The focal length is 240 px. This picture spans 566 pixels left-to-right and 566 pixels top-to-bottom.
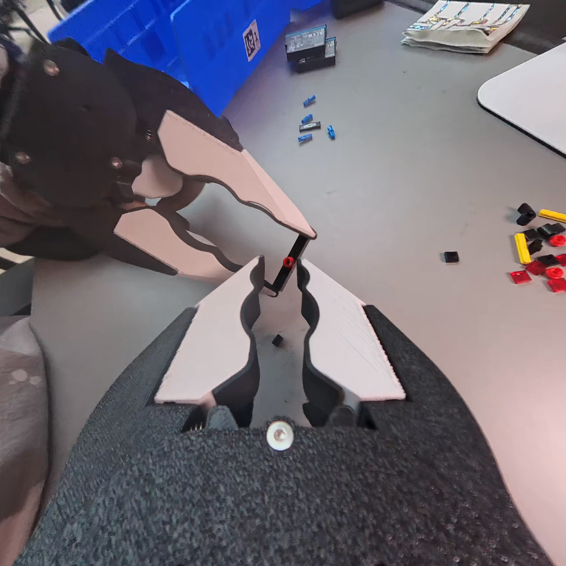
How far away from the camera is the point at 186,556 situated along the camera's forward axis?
0.122 feet

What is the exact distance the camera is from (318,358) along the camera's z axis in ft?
0.243

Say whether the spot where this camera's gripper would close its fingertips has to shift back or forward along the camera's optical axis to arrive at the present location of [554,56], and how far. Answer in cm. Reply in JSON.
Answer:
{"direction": "forward", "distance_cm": 7.8}

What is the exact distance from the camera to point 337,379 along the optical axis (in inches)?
2.67

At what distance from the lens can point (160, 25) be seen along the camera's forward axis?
392 mm

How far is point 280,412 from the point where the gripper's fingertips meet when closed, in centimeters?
9.9

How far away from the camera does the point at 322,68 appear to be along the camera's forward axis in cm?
31.7

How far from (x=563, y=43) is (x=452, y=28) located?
0.344ft

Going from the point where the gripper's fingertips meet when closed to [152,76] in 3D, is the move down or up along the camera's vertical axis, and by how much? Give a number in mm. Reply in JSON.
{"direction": "up", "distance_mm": 85}

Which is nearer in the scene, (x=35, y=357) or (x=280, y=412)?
(x=280, y=412)

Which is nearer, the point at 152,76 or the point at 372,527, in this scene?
the point at 372,527

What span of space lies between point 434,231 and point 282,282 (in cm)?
12.8

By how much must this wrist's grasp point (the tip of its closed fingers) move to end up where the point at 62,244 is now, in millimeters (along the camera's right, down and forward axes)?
(-238, -27, 104)

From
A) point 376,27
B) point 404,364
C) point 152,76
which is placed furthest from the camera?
point 376,27

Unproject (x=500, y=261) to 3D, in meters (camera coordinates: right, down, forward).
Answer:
(0.152, -0.015, 0.166)

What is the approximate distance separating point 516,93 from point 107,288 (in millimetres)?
432

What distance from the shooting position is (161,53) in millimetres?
405

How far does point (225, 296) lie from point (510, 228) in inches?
8.26

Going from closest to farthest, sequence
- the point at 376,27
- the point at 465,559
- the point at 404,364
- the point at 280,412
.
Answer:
the point at 465,559, the point at 404,364, the point at 280,412, the point at 376,27

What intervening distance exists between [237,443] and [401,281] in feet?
0.532

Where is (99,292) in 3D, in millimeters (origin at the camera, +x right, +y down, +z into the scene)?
(-180, 9, 233)

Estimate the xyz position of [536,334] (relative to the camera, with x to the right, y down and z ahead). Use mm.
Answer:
(154, 31, 144)

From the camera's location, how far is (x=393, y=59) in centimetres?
29.2

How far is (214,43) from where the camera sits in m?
0.273

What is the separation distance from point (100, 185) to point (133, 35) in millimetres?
428

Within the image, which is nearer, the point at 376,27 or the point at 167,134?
the point at 167,134

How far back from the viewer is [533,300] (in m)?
0.152
